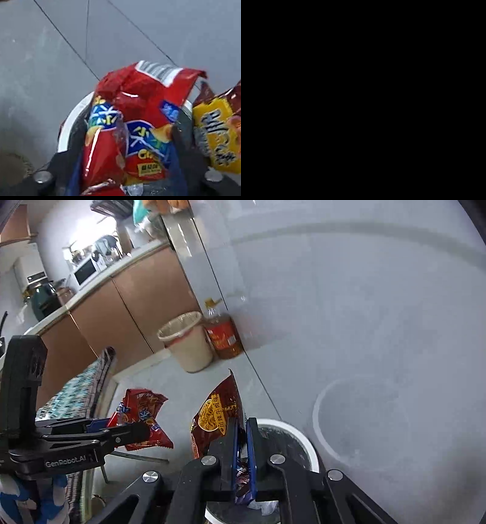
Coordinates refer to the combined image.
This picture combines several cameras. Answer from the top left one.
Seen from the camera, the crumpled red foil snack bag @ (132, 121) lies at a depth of 10.4 centimeters.
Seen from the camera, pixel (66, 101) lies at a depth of 64.8 centimeters.
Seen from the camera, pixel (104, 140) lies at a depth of 9.5 centimeters.
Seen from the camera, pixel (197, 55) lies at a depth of 32.6 centimeters.
